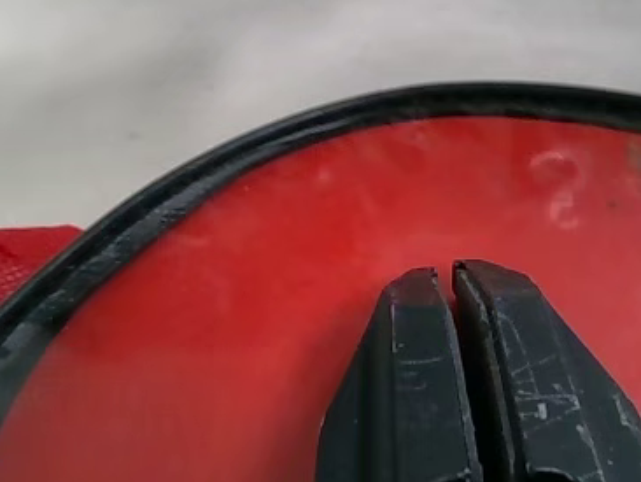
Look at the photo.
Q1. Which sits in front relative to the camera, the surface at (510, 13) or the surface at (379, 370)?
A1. The surface at (379, 370).

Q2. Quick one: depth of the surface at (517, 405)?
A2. 6.6cm.

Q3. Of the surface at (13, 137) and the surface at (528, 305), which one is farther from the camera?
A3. The surface at (13, 137).

